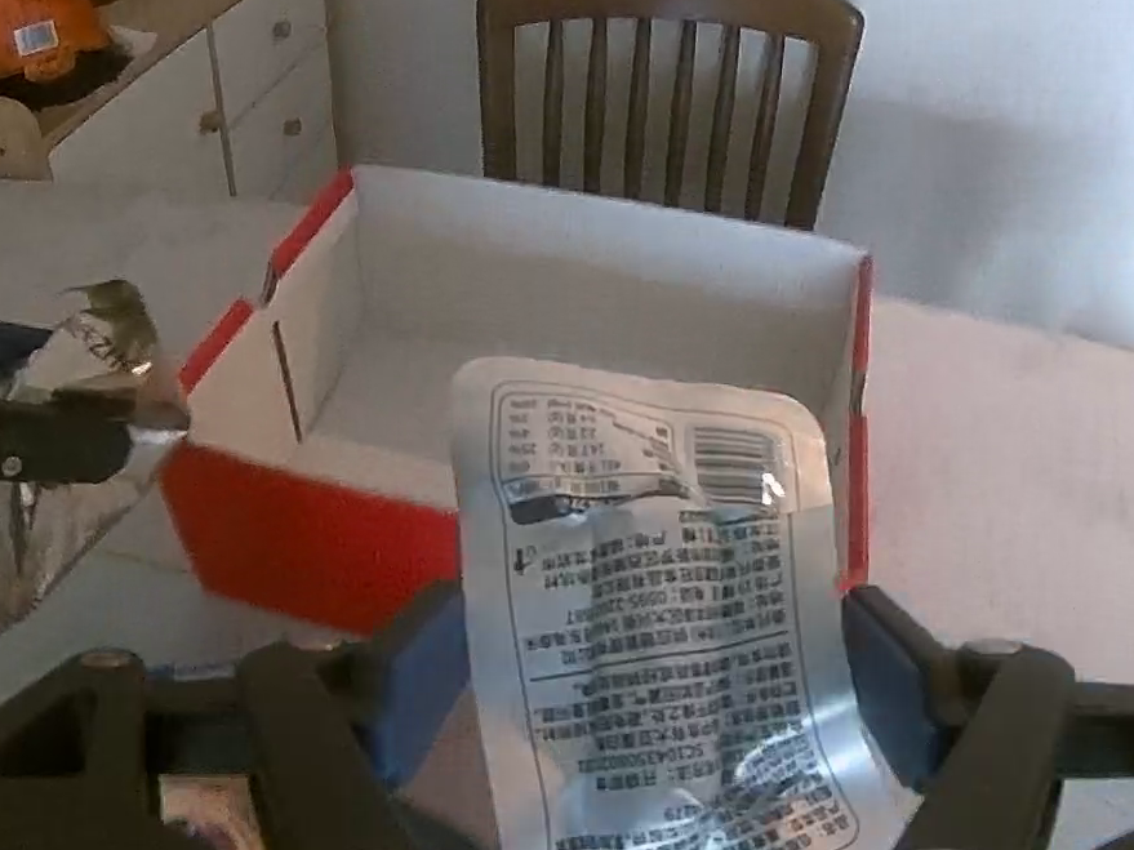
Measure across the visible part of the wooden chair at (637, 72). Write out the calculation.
Physical size ≈ 45.0 cm
Endpoints: (476, 45), (845, 108)
Size in the image = √((845 - 476)² + (108 - 45)²) = 374 px
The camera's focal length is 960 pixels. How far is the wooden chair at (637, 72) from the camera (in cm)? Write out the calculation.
Depth = focal length × physical size / size in the image = 960 × 45.0 / 374 = 115.5 cm
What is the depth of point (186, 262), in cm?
58.9
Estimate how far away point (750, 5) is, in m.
1.071
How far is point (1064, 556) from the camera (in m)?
0.470
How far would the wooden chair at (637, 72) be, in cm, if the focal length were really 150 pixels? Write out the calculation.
Depth = focal length × physical size / size in the image = 150 × 45.0 / 374 = 18.0 cm
